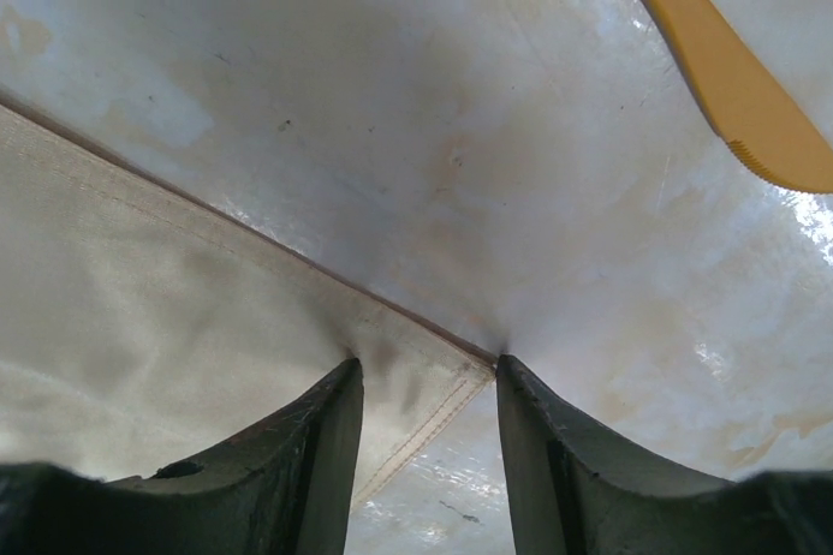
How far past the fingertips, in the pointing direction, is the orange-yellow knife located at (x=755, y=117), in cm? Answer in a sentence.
Only counting the approach direction, the orange-yellow knife located at (x=755, y=117) is forward of the fingertip plane by 1.7 cm.

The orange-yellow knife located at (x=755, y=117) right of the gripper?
yes

